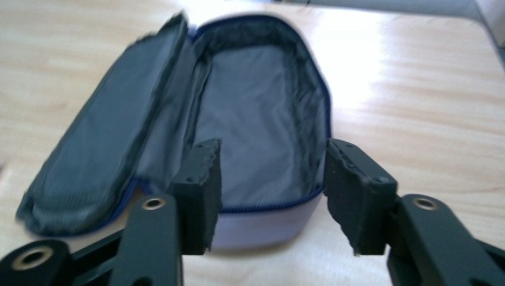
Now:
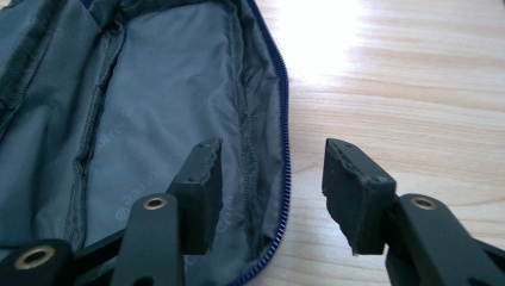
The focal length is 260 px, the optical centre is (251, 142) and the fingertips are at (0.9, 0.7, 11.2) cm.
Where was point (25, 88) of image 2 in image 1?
[165, 94]
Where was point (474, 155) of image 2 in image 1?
[465, 159]
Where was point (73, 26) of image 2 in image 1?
[186, 57]
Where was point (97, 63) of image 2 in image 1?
[194, 82]
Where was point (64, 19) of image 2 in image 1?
[183, 52]
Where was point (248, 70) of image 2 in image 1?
[300, 92]
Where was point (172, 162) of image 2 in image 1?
[247, 148]
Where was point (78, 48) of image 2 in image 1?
[187, 70]
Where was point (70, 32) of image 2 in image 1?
[184, 61]
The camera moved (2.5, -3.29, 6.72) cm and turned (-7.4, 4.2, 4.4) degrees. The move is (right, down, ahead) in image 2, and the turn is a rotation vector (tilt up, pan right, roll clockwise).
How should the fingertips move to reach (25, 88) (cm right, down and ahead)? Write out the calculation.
Same point in image 1: (165, 94)
Lens distortion: small
Without the rotation = (165, 94) rotated by (7.4, -4.2, -4.4) degrees = (135, 64)
Disparity in x = 135 - 25 = 110 px
Pixels from centre = 135 - 251 = -116 px
Depth = (focal length * move right - pixels from centre * move ahead) / disparity = (260 * 2.5 - (-116) * 6.72) / 110 = (650 - (-779.52)) / 110 = 1429.52 / 110 = 13.0 cm
Right of the camera = (x - centre x) * depth / focal length = (25 - 251) * 13.0 / 260 = -11.3 cm
Down from the camera = (y - centre y) * depth / focal length = (88 - 142) * 13.0 / 260 = -2.7 cm
From the fingertips = (right, down, depth) - fingertips = (-11.3, -2.7, 13.0) - (0.9, 0.7, 11.2) = (-12.2, -3.4, 1.8) cm
If I closed now, would that point be between the fingertips? no
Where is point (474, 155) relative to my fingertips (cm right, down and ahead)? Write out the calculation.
Same point in image 1: (465, 159)
Lens distortion: small
Without the rotation = (465, 159) rotated by (7.4, -4.2, -4.4) degrees = (435, 110)
Disparity in y = 110 - 155 = -45 px
Pixels from centre = 110 - 142 = -32 px
Depth = (focal length * move down - pixels from centre * move ahead) / disparity = (260 * (-3.29) - (-32) * 6.72) / (-45) = (-855.4 - (-215.04)) / (-45) = -640.36 / (-45) = 14.2 cm
Right of the camera = (x - centre x) * depth / focal length = (474 - 251) * 14.2 / 260 = 12.2 cm
Down from the camera = (y - centre y) * depth / focal length = (155 - 142) * 14.2 / 260 = 0.7 cm
From the fingertips = (right, down, depth) - fingertips = (12.2, 0.7, 14.2) - (0.9, 0.7, 11.2) = (11.3, 0.0, 3.0) cm
If I closed now, would that point be between the fingertips? no
